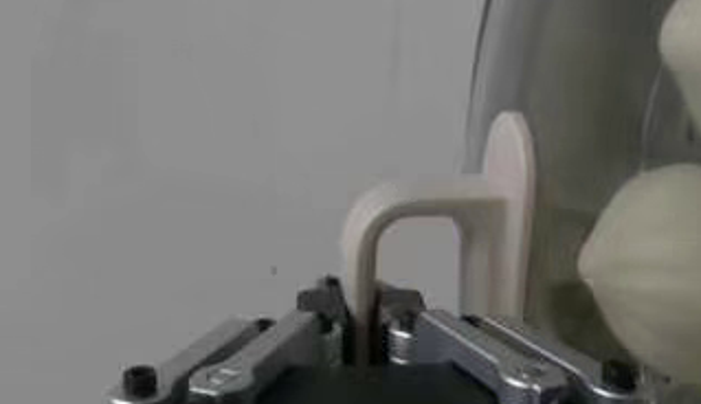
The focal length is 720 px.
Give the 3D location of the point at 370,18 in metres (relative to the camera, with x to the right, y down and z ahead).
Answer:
(0.013, -0.121, 0.467)

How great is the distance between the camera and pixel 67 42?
45.7 centimetres

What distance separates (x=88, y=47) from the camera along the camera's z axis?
0.459 metres

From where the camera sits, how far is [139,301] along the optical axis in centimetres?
49.8

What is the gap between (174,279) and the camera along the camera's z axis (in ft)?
1.629

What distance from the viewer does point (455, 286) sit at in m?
0.511

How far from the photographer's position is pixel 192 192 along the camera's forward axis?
48.4 centimetres

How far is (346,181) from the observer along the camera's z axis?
49.0cm

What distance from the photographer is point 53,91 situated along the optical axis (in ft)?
1.521

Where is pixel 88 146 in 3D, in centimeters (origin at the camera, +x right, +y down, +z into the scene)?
(-17.5, -3.7, 47.3)

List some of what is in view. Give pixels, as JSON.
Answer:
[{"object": "lid", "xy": [598, 3]}]

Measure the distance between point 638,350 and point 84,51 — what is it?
0.369 meters

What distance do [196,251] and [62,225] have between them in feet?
0.302

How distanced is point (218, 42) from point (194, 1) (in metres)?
0.031

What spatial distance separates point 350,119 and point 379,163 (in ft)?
0.117
